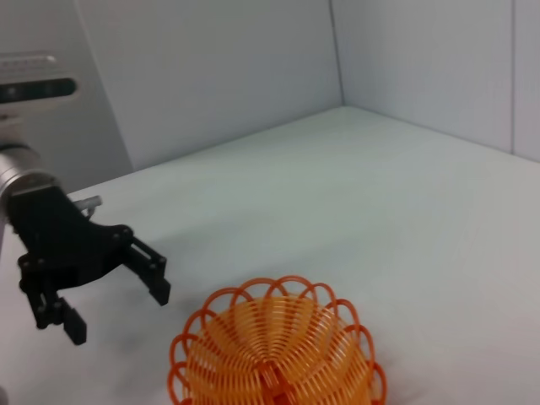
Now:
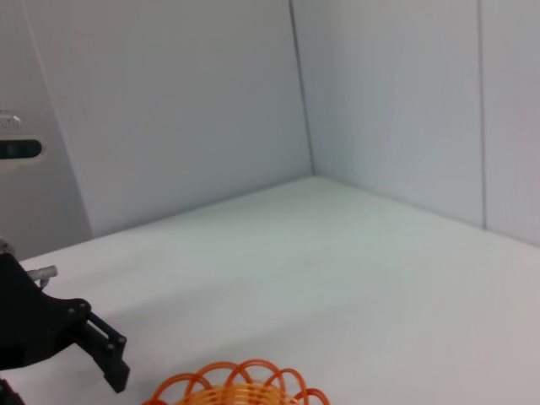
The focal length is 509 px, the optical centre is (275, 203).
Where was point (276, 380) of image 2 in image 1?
[309, 292]
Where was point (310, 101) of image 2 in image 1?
[339, 29]
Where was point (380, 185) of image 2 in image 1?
[409, 113]
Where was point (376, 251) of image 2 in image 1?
[404, 178]
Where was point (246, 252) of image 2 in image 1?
[278, 182]
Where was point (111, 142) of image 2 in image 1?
[145, 77]
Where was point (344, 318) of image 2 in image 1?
[372, 240]
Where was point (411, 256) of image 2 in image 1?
[437, 182]
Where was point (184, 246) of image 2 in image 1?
[219, 178]
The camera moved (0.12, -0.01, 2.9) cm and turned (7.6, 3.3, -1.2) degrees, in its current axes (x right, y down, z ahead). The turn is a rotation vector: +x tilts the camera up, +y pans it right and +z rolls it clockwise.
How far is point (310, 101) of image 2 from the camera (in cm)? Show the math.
Same point in image 1: (339, 29)
Lens distortion: small
Without the rotation = (339, 29) rotated by (-7.6, -3.3, 1.2) degrees = (310, 103)
Shift in y = 103 - 101 = 2 px, too small to triangulate
Depth by eye: about 87.0 cm
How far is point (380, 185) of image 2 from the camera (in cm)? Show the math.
Same point in image 1: (409, 113)
Lens distortion: small
Without the rotation = (409, 113) rotated by (-7.6, -3.3, 1.2) degrees = (378, 185)
Shift in x = 378 - 380 = -2 px, too small to triangulate
Depth by eye: about 75.3 cm
